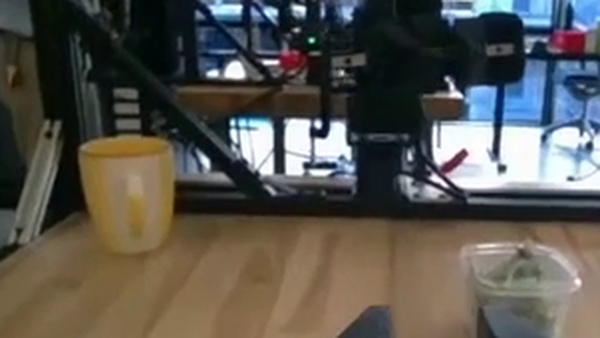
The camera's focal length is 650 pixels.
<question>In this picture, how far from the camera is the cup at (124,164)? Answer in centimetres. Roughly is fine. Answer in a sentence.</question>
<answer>In this image, the depth of the cup at (124,164) is roughly 59 cm.</answer>
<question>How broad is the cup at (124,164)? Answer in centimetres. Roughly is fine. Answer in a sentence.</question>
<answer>The physical width of the cup at (124,164) comes out to 8 cm.</answer>
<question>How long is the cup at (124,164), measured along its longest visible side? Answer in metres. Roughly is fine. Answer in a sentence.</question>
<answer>The span of the cup at (124,164) along its longest direction is 0.12 m.</answer>
